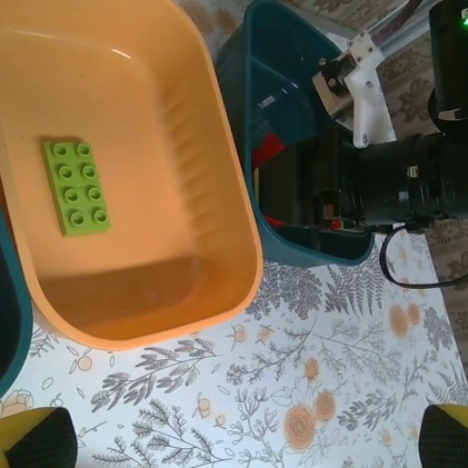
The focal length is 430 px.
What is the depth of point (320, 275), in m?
0.458
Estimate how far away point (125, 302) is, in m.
0.307
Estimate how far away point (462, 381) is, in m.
0.606
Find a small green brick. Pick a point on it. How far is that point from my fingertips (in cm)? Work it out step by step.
Where the fingertips would meet: at (247, 425), depth ≈ 9.4 cm
Small green brick: at (78, 199), depth ≈ 28.9 cm
Forward = object depth - fingertip depth = 28.9 - 9.4 = 19.5 cm
Right of the fingertips ≈ -11.0 cm
Down from the fingertips ≈ -8.0 cm
Straight-line distance = √(forward² + right² + down²) = √(19.5² + (-11.0)² + (-8.0)²) = 23.8 cm
